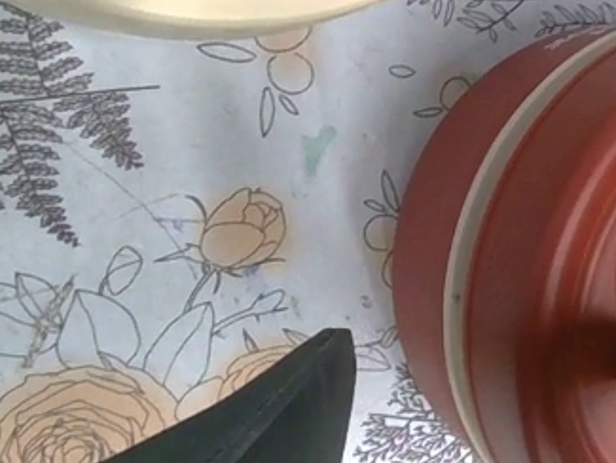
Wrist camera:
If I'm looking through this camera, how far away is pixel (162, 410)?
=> 18.5 centimeters
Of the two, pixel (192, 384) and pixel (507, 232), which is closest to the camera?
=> pixel (507, 232)
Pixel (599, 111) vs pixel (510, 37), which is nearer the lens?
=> pixel (599, 111)
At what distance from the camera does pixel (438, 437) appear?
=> 20.5 centimeters
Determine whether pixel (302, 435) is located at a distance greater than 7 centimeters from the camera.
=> yes
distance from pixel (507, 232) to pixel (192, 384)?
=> 8.1 centimeters
